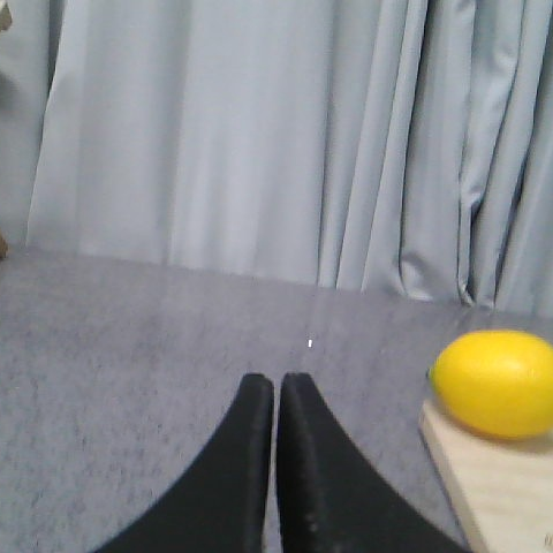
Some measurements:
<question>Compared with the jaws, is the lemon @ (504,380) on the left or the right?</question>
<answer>Right.</answer>
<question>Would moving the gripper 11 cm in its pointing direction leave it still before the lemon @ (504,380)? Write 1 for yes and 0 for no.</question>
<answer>1</answer>
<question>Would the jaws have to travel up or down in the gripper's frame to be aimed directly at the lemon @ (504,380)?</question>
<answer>Down.</answer>
